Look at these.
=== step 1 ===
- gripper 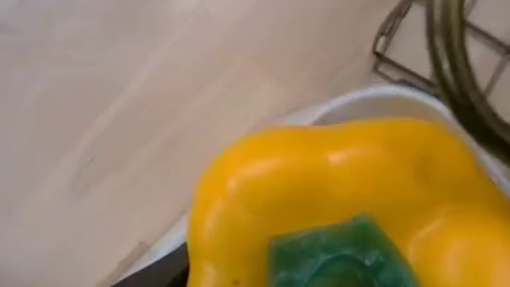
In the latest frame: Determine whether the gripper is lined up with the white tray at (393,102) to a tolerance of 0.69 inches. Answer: No.
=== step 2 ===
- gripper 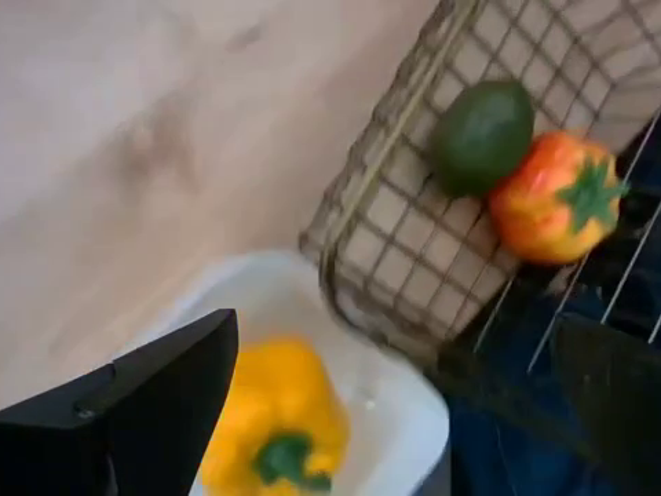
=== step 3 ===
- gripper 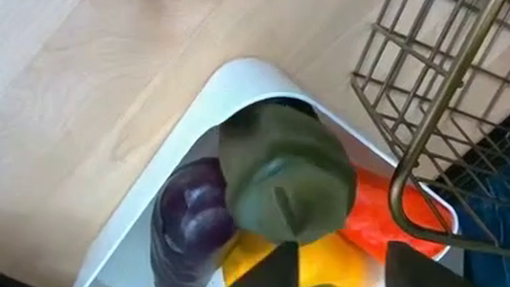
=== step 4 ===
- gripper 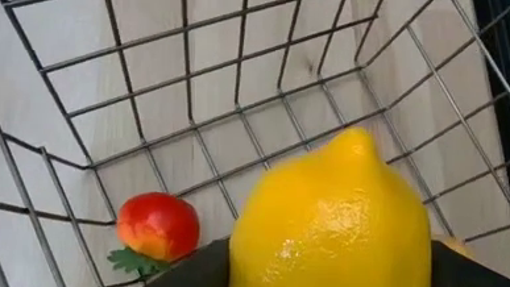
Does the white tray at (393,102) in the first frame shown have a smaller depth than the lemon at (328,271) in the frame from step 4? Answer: No.
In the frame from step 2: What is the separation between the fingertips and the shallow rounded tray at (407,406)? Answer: 8.6 inches.
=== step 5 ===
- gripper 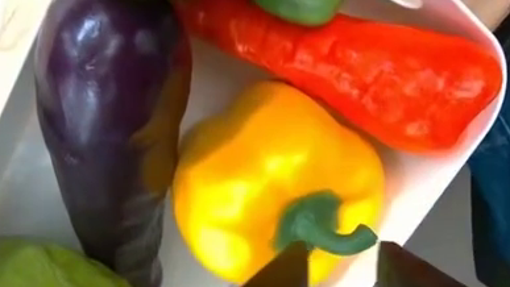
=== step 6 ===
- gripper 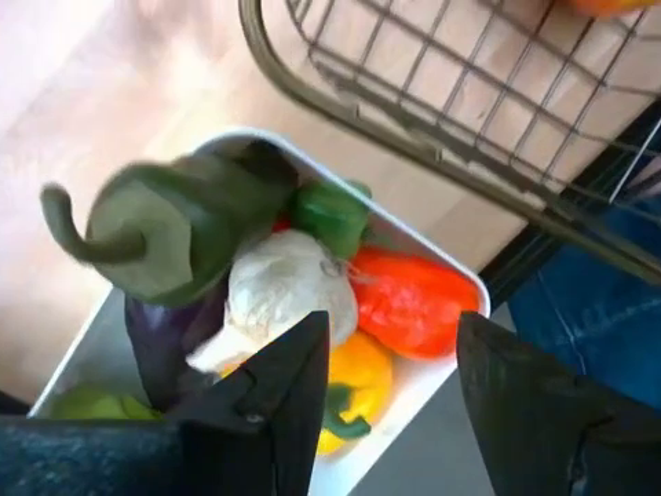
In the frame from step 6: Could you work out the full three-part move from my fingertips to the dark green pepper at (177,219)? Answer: 1.8 inches left; 1.1 inches up; 0.0 inches back.
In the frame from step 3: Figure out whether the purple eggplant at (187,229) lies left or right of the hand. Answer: Left.
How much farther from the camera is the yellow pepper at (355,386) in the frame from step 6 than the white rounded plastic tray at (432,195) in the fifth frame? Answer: 1.5 inches.
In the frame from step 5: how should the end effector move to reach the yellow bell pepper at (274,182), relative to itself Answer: 0.6 inches left; 0.4 inches up; 1.2 inches forward.
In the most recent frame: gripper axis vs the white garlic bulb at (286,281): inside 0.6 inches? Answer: No.
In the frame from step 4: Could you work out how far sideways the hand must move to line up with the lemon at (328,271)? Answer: 0.1 inches left.
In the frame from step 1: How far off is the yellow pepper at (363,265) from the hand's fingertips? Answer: 1.4 inches.
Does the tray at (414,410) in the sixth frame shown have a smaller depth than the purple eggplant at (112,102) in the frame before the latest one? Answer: No.
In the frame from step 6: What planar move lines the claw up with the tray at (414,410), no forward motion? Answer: 0.9 inches right; 3.1 inches down.
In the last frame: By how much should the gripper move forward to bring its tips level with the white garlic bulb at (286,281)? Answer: 1.5 inches.
